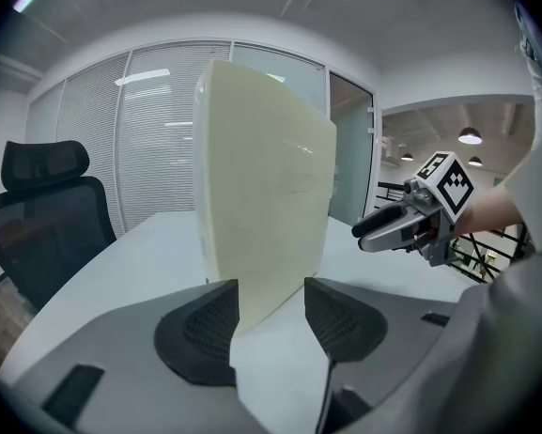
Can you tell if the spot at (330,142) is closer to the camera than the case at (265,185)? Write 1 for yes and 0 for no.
0
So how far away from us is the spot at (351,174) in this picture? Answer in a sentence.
The z-distance from the camera to the spot at (351,174) is 199.3 cm.
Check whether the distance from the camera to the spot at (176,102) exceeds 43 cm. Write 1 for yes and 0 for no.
1
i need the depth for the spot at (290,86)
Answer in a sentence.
The spot at (290,86) lies at roughly 113.9 cm from the camera.
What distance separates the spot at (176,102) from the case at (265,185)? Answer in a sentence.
The 3D distance between the spot at (176,102) and the case at (265,185) comes to 151.4 cm.
